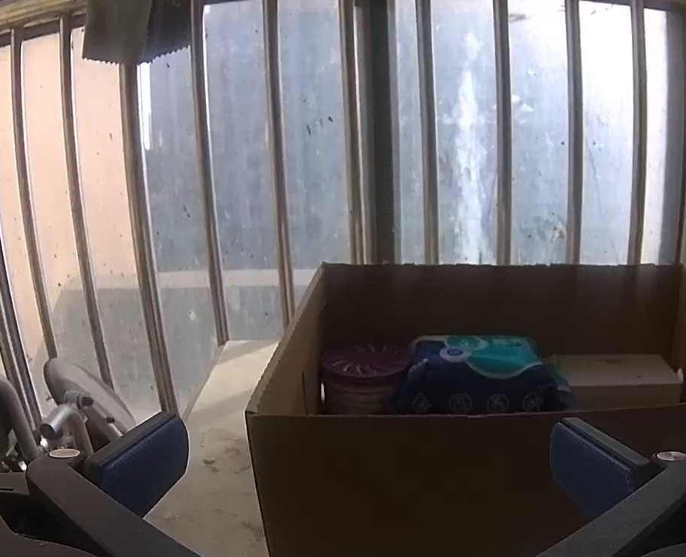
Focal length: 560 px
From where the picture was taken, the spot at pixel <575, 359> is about 51 centimetres away.
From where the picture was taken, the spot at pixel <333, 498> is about 25 centimetres away.
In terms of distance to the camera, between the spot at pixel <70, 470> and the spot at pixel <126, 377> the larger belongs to the spot at pixel <126, 377>.
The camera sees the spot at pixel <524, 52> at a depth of 89 centimetres.
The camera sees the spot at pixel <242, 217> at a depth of 106 centimetres.
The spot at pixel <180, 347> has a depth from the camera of 115 centimetres.
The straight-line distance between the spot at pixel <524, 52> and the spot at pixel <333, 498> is 87 centimetres.
